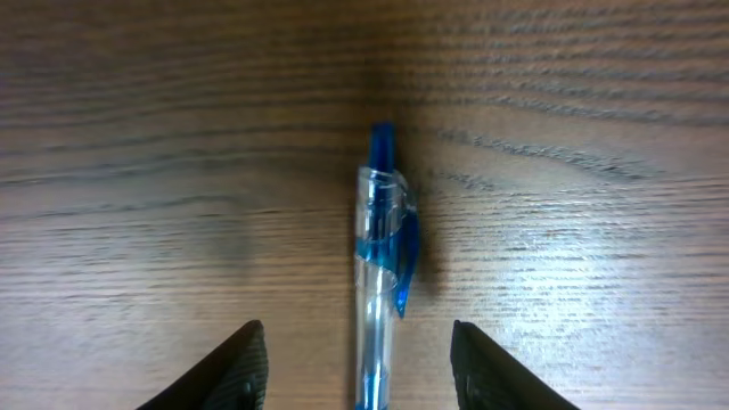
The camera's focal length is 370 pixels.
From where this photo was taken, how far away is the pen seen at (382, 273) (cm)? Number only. 10
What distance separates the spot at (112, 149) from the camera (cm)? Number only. 10
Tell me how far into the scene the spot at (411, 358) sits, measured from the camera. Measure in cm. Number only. 12
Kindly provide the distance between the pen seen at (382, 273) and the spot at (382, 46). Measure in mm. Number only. 57
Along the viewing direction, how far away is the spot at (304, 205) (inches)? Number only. 4
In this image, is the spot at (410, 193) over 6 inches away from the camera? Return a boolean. false
